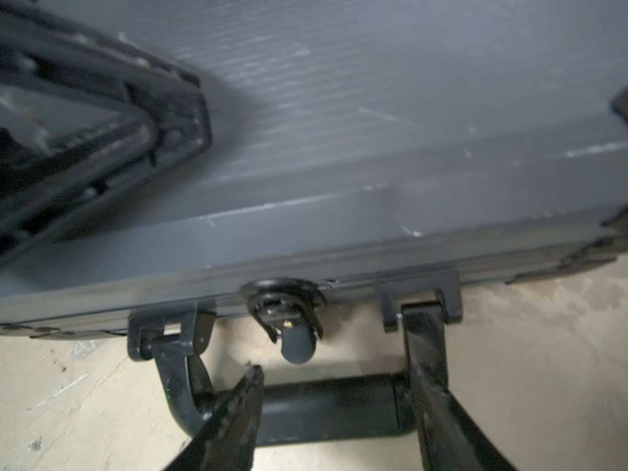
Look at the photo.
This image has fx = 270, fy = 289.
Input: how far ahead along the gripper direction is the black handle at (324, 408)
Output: 19 mm
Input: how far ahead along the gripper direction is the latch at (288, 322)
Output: 27 mm
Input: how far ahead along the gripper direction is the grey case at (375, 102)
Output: 28 mm
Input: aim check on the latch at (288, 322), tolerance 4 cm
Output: yes
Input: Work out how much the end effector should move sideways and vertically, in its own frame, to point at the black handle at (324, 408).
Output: left by 8 mm / down by 44 mm
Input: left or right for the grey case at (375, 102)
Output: right
